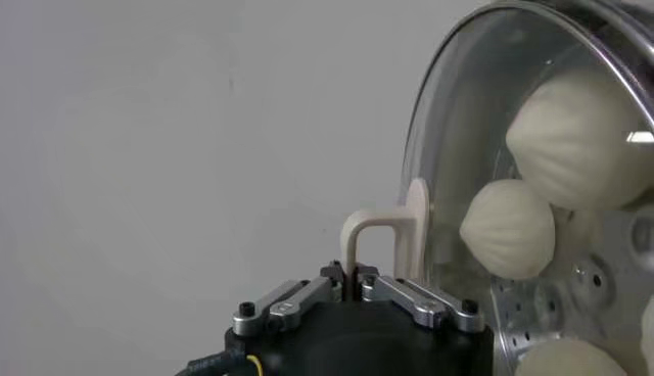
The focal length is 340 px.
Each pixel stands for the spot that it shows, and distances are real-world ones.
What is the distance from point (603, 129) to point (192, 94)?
0.495 meters

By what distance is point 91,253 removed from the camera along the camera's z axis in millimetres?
558

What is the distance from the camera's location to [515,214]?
23.5cm

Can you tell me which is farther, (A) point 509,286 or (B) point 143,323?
(B) point 143,323

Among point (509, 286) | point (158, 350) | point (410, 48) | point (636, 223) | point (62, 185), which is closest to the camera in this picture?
point (636, 223)

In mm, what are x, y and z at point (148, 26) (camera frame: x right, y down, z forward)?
(-264, -247, 494)

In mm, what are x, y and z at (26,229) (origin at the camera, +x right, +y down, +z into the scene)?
(-501, 60, 556)

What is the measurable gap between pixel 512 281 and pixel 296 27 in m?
0.417

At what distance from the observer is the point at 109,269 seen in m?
0.561

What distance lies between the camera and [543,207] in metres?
0.229

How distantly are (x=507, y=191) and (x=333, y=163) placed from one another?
29.5 centimetres

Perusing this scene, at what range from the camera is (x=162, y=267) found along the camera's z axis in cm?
55.6

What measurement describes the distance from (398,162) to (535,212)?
0.287 meters

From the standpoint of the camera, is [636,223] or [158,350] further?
[158,350]

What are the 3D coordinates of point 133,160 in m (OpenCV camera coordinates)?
(-0.306, -0.051, 0.529)

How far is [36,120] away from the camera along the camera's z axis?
52.6 centimetres

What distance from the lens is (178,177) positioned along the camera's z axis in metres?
0.528

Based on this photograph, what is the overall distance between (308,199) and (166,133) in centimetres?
24.2

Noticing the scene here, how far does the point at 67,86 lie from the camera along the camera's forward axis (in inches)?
20.25

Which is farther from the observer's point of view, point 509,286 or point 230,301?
point 230,301

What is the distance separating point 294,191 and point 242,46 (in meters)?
0.225

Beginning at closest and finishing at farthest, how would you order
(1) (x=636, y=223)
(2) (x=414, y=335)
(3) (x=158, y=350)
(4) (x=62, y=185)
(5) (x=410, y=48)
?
1. (2) (x=414, y=335)
2. (1) (x=636, y=223)
3. (5) (x=410, y=48)
4. (4) (x=62, y=185)
5. (3) (x=158, y=350)

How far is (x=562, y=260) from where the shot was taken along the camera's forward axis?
224 millimetres
